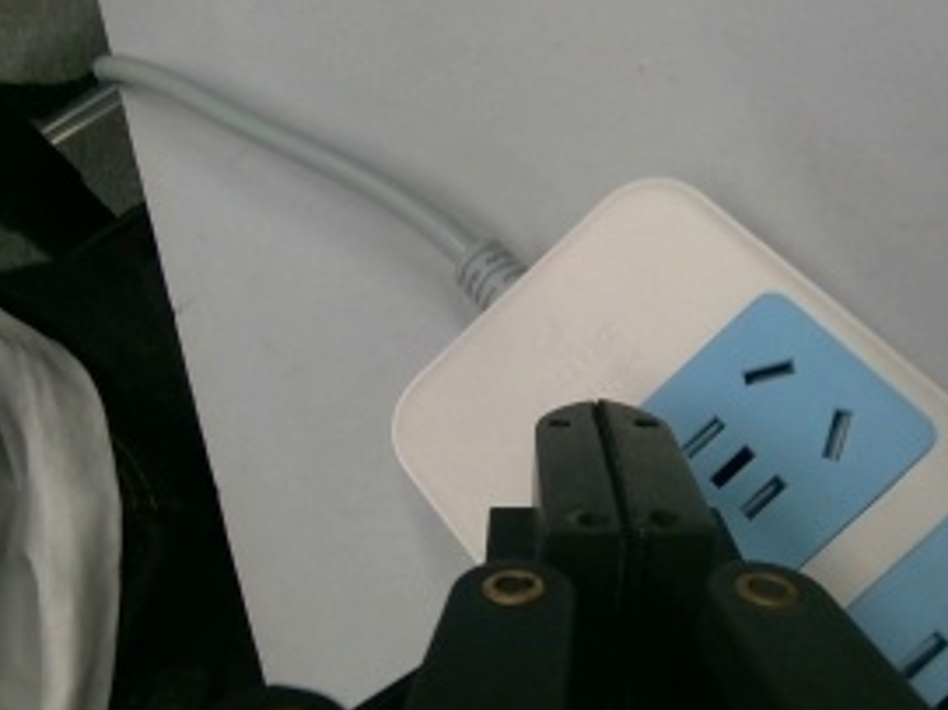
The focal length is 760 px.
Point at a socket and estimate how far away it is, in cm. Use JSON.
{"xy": [799, 431], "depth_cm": 11.4}
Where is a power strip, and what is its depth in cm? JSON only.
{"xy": [869, 491], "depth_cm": 10.9}
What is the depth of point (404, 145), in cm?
18.9
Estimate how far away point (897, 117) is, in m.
0.15
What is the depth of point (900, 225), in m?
0.15
